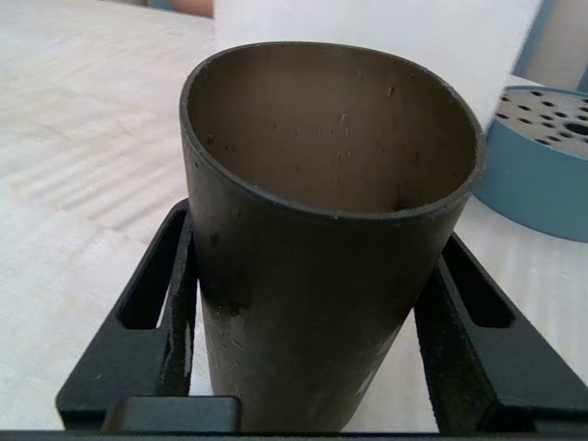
[INFO] far object pixel (517,127) vs the cup at (323,294): Pixel (517,127).
[INFO] pixel (568,38) distance from the cup at (323,294): 130.1 centimetres.
[INFO] closer: pixel (572,173) or pixel (306,358): Pixel (306,358).
[INFO] pixel (568,38) range from camera: 108.2 centimetres.
